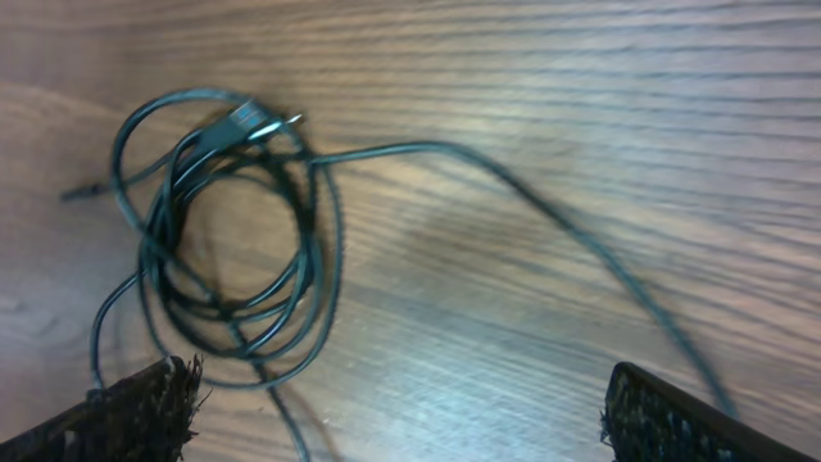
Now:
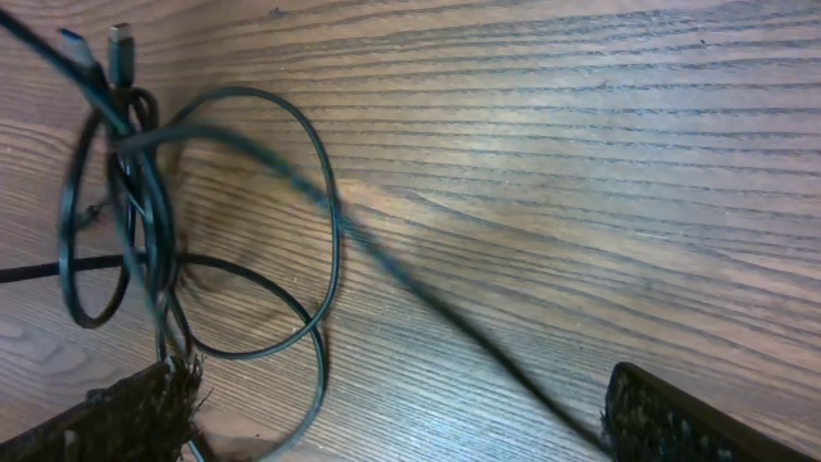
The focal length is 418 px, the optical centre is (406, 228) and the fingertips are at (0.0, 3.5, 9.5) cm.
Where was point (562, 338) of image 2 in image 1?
[578, 311]
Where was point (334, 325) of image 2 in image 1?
[341, 298]
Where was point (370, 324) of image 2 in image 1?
[378, 297]
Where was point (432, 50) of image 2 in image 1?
[449, 10]
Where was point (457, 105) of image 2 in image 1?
[475, 69]
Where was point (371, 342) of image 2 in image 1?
[379, 315]
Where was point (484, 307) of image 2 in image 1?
[497, 279]
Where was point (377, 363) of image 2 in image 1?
[385, 337]
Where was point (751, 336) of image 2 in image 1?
[774, 311]
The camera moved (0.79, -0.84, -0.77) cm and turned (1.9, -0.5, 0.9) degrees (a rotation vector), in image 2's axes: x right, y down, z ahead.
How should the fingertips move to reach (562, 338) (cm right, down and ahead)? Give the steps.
Match in image 1: (578, 311)
Lens distortion: small
Corrected for the turn = (578, 311) rotated by (-1.9, 0.5, -0.9) degrees = (585, 323)
Shift in x = 585 − 562 = 23 px
Pixels from centre = 585 − 406 = 179 px
Depth = (focal length × move right − pixels from centre × move ahead) ÷ shift = (418 × 0.79 − 179 × (-0.77)) ÷ 23 = (330.22 − (-137.83)) ÷ 23 = 468.05 ÷ 23 = 20.4 cm
Right of the camera = (x − centre x) × depth ÷ focal length = (562 − 406) × 20.4 ÷ 418 = 7.6 cm
Down from the camera = (y − centre y) × depth ÷ focal length = (338 − 228) × 20.4 ÷ 418 = 5.4 cm
Offset = (right, down, depth) − fingertips = (7.6, 5.4, 20.4) − (0.0, 3.5, 9.5) = (7.6, 1.9, 10.9) cm
Would closing now pinch that exact spot? no
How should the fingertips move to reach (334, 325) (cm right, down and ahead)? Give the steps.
Match in image 1: (341, 298)
Lens distortion: small
Corrected for the turn = (341, 298) rotated by (-1.9, 0.5, -0.9) degrees = (346, 313)
Shift in x = 346 − 334 = 12 px
Pixels from centre = 346 − 406 = -60 px
Depth = (focal length × move right − pixels from centre × move ahead) ÷ shift = (418 × 0.79 − (-60) × (-0.77)) ÷ 12 = (330.22 − 46.2) ÷ 12 = 284.02 ÷ 12 = 23.7 cm
Right of the camera = (x − centre x) × depth ÷ focal length = (334 − 406) × 23.7 ÷ 418 = -4.1 cm
Down from the camera = (y − centre y) × depth ÷ focal length = (325 − 228) × 23.7 ÷ 418 = 5.5 cm
Offset = (right, down, depth) − fingertips = (-4.1, 5.5, 23.7) − (0.0, 3.5, 9.5) = (-4.1, 2.0, 14.2) cm
Would closing now pinch that exact spot? no
